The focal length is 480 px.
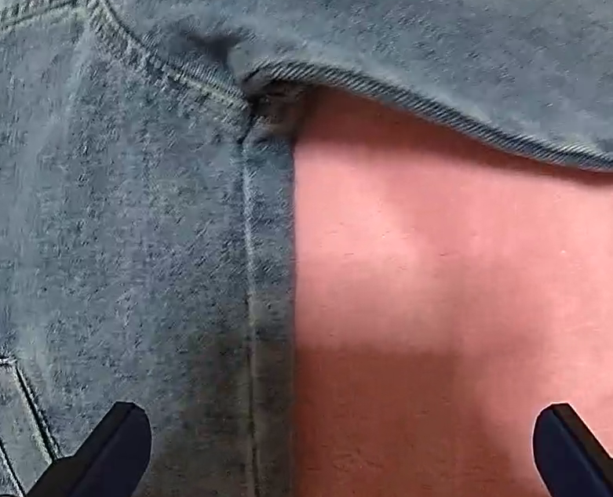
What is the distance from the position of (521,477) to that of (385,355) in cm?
6.8

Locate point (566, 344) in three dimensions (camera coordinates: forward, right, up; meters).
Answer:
(0.146, 0.088, -0.032)

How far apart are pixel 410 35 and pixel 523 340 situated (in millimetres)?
105

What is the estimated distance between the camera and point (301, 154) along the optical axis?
0.149m

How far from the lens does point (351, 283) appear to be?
0.146m

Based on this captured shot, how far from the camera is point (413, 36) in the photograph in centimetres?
14.3

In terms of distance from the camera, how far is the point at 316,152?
14.8 centimetres

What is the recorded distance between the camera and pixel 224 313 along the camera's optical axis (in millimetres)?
143

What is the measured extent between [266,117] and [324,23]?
36 mm

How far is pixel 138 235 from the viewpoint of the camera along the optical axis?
0.468 ft

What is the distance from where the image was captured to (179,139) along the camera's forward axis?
14.4 centimetres

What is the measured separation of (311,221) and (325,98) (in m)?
0.039

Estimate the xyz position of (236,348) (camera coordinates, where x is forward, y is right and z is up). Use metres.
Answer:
(0.143, -0.021, -0.030)

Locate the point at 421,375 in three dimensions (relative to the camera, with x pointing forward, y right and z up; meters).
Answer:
(0.145, 0.035, -0.039)

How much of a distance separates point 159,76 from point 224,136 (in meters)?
0.030

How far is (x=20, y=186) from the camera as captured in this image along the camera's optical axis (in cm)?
14.5

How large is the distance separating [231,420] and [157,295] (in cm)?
4.4

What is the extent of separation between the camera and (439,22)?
0.468ft
